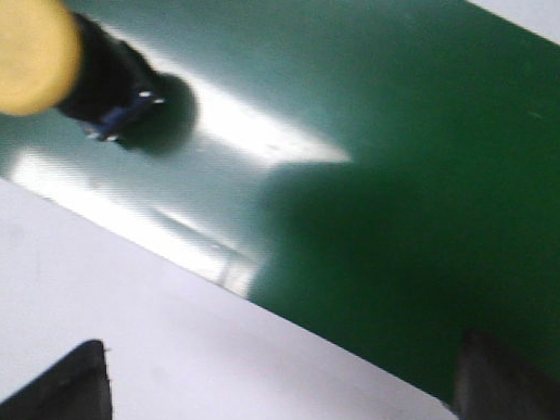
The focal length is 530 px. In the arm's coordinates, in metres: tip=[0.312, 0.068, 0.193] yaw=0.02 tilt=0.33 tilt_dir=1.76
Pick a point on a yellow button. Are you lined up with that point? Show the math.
Yellow button: at (12, 37)
Spot straight below the gripper: (306, 298)
Offset right in the picture ≈ -0.064 m
Offset up in the picture ≈ 0.078 m
Picture right, in the arm's axes = (cos(yaw), sin(yaw)) = (cos(0.02), sin(0.02)) = (1.000, 0.020)
Picture up, in the arm's axes = (-sin(yaw), cos(yaw)) = (-0.020, 1.000)
Move = offset right × picture right + offset up × picture up = -0.064 × (1.000, 0.020) + 0.078 × (-0.020, 1.000) = (-0.066, 0.077) m
Goal = tip + move = (0.312, 0.068) + (-0.066, 0.077) = (0.246, 0.145) m
Distance to move = √((-0.066)² + 0.077²) = 0.101 m
Lined up (within 0.02 m)? 0.101 ≥ 0.02, so no
